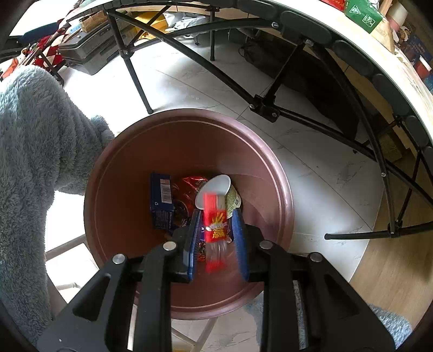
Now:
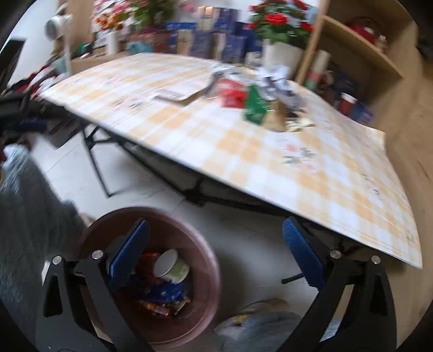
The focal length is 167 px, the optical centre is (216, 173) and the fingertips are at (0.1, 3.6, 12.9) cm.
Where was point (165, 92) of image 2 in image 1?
out of view
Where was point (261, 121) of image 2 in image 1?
[373, 28]
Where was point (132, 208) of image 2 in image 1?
[183, 109]
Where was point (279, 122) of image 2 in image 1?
[390, 39]
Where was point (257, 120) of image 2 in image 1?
[368, 25]
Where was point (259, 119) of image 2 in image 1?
[371, 24]
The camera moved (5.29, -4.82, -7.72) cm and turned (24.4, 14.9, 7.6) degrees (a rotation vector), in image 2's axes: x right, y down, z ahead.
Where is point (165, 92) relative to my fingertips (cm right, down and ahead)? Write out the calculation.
Same point in image 1: out of view, so can't triangulate
Depth ≈ 25.1 cm
Right of the camera ≈ -8.7 cm
Down from the camera ≈ -13.8 cm
Offset = (right, down, depth) - fingertips = (-8.7, -13.8, 25.1) - (0.1, 3.6, 12.9) = (-8.8, -17.4, 12.2) cm
Would closing now pinch that exact spot? no
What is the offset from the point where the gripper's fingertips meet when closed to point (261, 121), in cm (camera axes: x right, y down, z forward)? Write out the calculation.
Same point in image 1: (373, 28)
Lens distortion: too large to triangulate
Depth ≈ 23.5 cm
Right of the camera ≈ 6.7 cm
Down from the camera ≈ -7.7 cm
Offset = (right, down, depth) - fingertips = (6.7, -7.7, 23.5) - (0.1, 3.6, 12.9) = (6.6, -11.3, 10.6) cm
Would closing now pinch that exact spot? no
